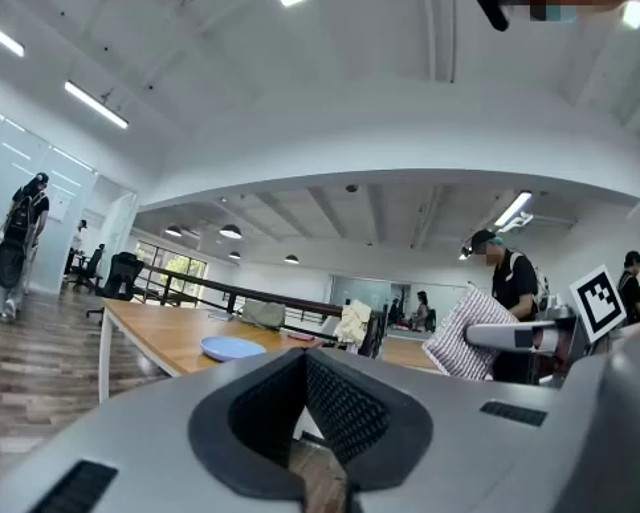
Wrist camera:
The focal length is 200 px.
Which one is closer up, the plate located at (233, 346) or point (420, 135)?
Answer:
Going with the plate located at (233, 346).
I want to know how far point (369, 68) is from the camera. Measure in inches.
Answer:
It's 77 in away.
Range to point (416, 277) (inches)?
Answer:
About 230 in.
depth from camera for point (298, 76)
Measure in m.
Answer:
2.18 m, roughly.
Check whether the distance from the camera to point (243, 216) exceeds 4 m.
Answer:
Yes
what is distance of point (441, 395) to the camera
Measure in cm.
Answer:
Around 5 cm.
